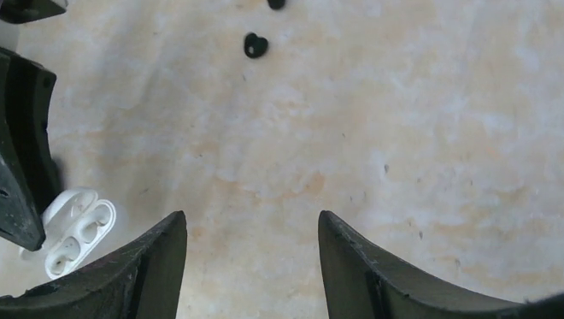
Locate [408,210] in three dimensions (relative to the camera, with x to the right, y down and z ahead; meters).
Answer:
(0.095, 0.039, 0.283)

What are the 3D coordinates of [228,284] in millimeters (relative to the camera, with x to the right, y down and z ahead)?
(-45, 104, 303)

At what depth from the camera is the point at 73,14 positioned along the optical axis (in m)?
0.45

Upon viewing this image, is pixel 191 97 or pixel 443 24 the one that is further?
pixel 191 97

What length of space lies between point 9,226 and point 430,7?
35.8 cm

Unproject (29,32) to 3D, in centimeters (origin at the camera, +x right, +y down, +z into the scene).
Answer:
(-33.0, -16.5, 46.4)

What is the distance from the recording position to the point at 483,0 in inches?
12.41

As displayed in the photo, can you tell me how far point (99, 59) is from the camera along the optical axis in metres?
0.42

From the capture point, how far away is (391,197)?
28.9cm

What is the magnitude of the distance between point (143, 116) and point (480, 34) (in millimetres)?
317

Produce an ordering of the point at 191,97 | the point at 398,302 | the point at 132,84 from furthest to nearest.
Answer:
1. the point at 132,84
2. the point at 191,97
3. the point at 398,302

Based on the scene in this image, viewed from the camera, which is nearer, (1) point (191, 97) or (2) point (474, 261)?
(2) point (474, 261)

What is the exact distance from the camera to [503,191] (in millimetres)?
271

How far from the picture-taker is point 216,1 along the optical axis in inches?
15.45

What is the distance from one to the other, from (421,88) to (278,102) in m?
0.12

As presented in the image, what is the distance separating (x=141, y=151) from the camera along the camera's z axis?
36.4cm

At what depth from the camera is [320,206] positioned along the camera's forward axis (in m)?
0.30

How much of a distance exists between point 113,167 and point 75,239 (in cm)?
15.0

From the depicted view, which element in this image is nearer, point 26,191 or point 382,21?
point 26,191

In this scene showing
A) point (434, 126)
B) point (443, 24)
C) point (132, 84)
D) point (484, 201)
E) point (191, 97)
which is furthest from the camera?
point (132, 84)

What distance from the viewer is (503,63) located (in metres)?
0.30

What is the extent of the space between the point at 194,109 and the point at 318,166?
138 millimetres

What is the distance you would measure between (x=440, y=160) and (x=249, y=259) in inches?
6.71
